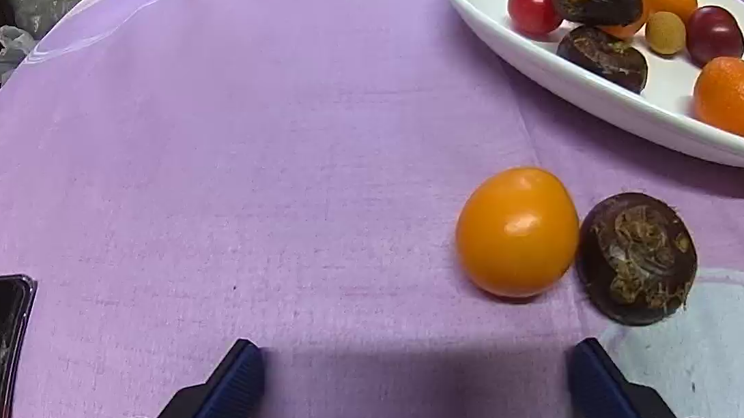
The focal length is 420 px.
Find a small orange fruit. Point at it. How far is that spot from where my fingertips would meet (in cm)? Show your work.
Where the fingertips would meet: at (414, 343), depth ≈ 13.1 cm
Small orange fruit: at (517, 231), depth ≈ 10.7 cm
Forward = object depth - fingertip depth = 10.7 - 13.1 = -2.4 cm
Right of the fingertips ≈ 2.7 cm
Down from the fingertips ≈ -3.5 cm
Distance = sqrt(forward^2 + right^2 + down^2) = sqrt((-2.4)^2 + 2.7^2 + (-3.5)^2) = 5.0 cm
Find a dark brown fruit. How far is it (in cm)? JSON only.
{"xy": [635, 258], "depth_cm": 11.1}
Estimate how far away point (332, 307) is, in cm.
12.5
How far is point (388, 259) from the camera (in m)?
0.133
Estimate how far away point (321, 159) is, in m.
0.157
